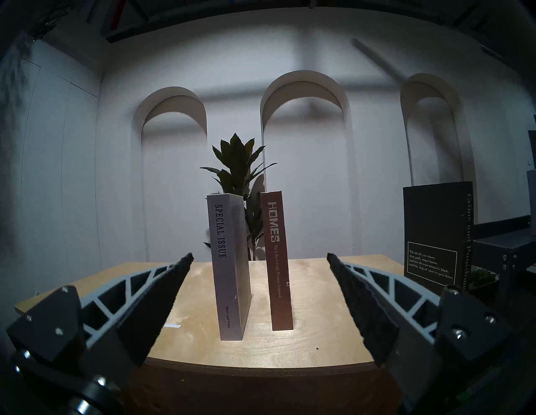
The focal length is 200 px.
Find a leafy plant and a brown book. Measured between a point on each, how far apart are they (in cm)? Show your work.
Leafy plant: pixel (237, 156), depth ≈ 146.3 cm
Brown book: pixel (270, 199), depth ≈ 37.6 cm
Difference in the image plane ≈ 40.1 cm
Depth difference = 146.3 - 37.6 = 108.7 cm
Straight-line distance = √(difference in the image plane² + depth difference²) = √(40.1² + 108.7²) = 115.9 cm
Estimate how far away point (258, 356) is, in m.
0.310
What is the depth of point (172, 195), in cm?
199.9
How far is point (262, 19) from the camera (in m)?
1.753
